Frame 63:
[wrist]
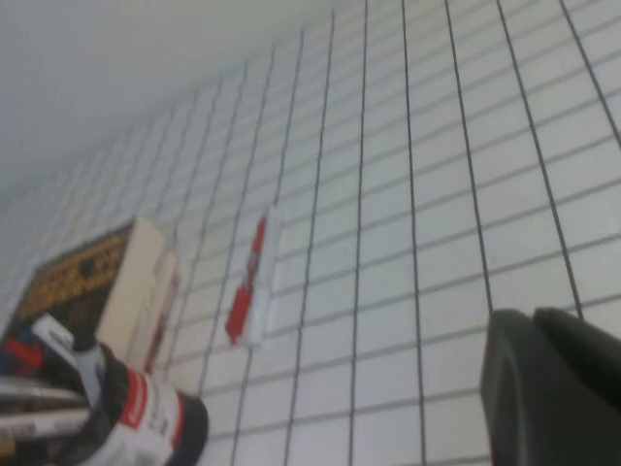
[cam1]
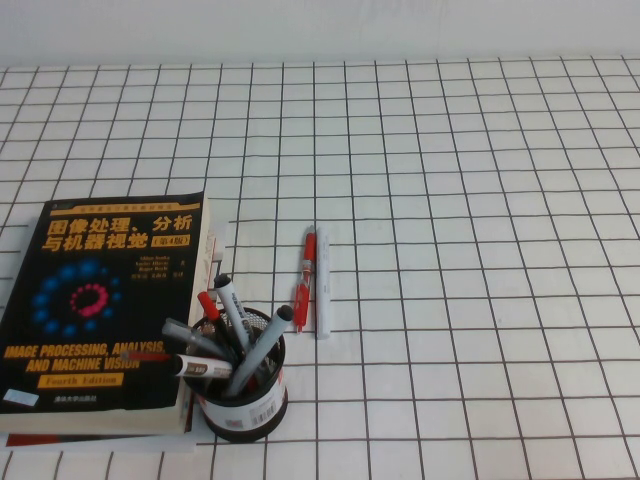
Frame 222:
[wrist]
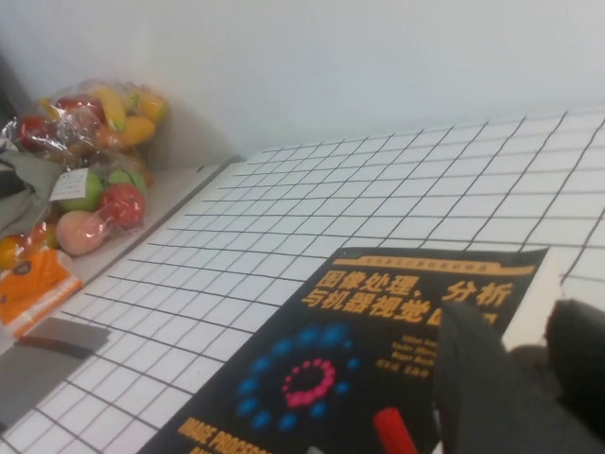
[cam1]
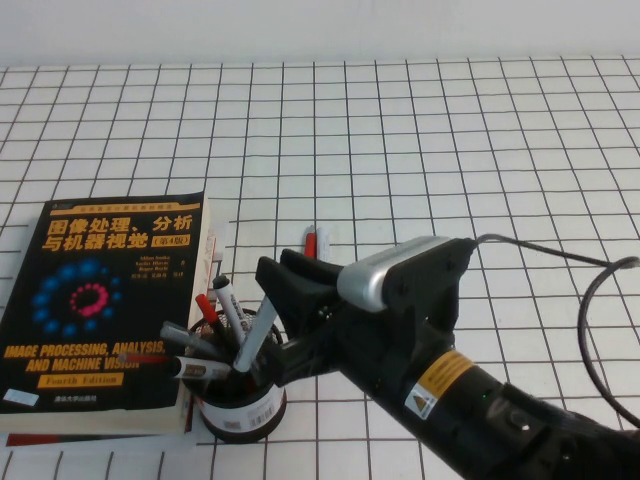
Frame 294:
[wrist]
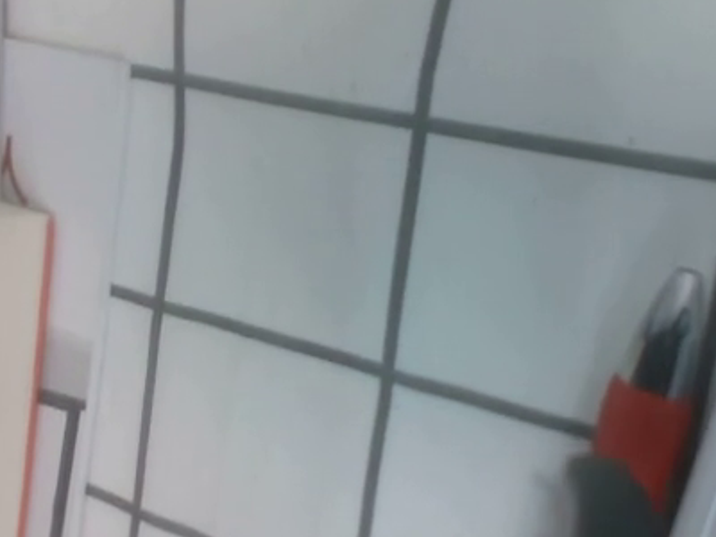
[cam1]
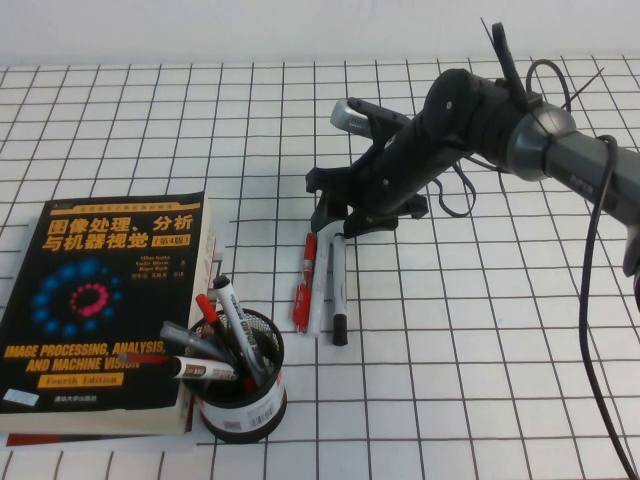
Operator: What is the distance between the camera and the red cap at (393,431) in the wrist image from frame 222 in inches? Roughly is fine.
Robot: Somewhere near 8 in.
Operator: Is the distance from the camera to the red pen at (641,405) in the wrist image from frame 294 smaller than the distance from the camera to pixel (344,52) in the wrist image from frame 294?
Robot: Yes.
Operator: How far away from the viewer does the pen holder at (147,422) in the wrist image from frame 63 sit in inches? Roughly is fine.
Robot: About 16 in from the camera.
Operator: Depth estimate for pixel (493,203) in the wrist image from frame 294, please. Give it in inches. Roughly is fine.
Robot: Depth: 6 in.
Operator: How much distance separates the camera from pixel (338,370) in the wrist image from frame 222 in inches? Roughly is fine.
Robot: Roughly 14 in from the viewpoint.
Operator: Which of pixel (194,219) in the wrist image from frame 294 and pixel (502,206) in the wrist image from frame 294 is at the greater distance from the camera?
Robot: My answer is pixel (194,219) in the wrist image from frame 294.
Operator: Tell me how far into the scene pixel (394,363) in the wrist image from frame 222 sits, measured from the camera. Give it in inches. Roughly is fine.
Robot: About 14 in.
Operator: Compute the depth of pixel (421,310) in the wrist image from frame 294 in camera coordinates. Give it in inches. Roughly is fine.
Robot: About 7 in from the camera.
